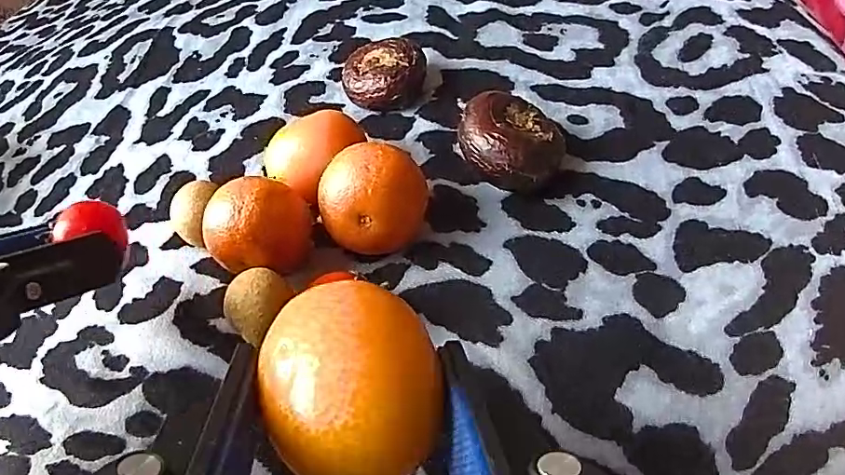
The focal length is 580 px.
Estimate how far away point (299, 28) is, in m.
0.345
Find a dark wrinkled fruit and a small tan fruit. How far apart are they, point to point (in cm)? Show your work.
Dark wrinkled fruit: pixel (506, 138), depth ≈ 20.0 cm
Small tan fruit: pixel (258, 293), depth ≈ 18.8 cm
Difference across the image ≈ 10.2 cm
Depth difference = 20.0 - 18.8 = 1.2 cm
Distance = √(difference across the image² + depth difference²) = √(10.2² + 1.2²) = 10.3 cm
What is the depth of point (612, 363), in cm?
15.6
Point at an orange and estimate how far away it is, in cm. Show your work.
Position in the image: (346, 369)
Edges: (260, 400), (441, 377)
Apparent size = √((441 - 260)² + (400 - 377)²) = 182 px
Physical size ≈ 3.4 cm
Distance = focal length × physical size / apparent size = 580 × 3.4 / 182 = 10.8 cm
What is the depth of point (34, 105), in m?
0.392
